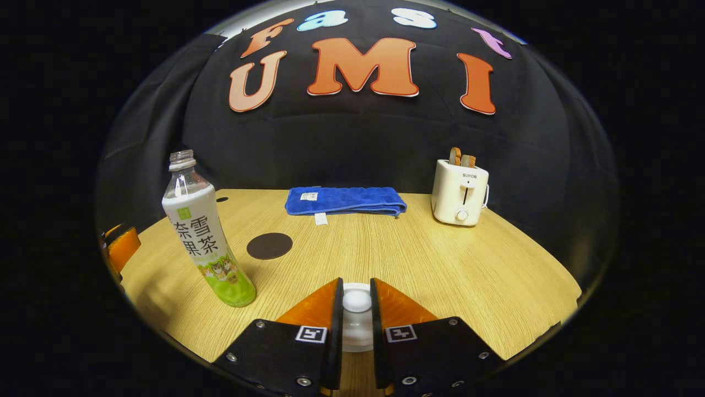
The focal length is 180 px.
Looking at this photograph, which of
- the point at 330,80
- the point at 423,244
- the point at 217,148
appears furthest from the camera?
the point at 217,148

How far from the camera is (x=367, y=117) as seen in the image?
514mm

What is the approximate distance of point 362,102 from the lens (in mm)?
488

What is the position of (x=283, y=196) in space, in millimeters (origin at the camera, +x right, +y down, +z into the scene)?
(-255, -29, 622)

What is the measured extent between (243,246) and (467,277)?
1.374 ft

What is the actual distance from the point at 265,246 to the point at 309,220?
0.154m

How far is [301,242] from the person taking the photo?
1.106ft

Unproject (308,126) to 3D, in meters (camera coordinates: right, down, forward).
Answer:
(-0.151, -0.302, 0.544)

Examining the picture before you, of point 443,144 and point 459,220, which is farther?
point 443,144

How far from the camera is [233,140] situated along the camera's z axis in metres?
0.582

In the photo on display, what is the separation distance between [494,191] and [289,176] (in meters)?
0.867

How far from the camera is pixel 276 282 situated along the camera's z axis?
8.64 inches

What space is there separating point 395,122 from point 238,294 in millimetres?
629

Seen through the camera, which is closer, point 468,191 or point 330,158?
point 468,191

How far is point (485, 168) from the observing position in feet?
1.785

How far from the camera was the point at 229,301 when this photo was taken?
0.149m

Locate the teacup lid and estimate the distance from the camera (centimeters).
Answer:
(357, 301), 11.9 centimeters

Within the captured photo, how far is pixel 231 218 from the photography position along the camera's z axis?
42.1cm
